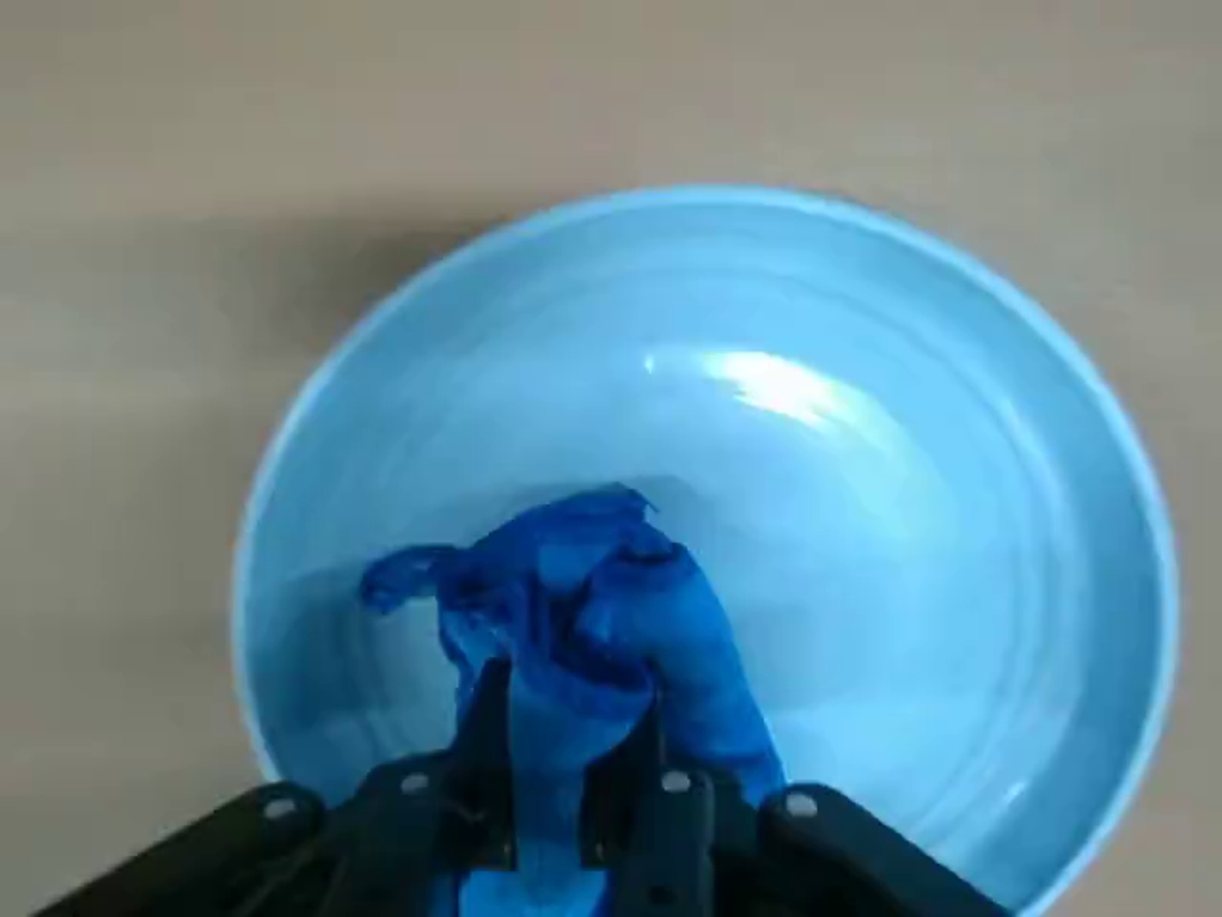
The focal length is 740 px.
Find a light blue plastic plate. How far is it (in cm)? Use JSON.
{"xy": [905, 482], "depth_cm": 16.1}
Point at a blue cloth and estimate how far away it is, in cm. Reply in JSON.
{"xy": [604, 612], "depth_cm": 13.5}
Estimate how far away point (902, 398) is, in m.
0.155
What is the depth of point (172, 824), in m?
0.199
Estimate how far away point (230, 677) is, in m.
0.187
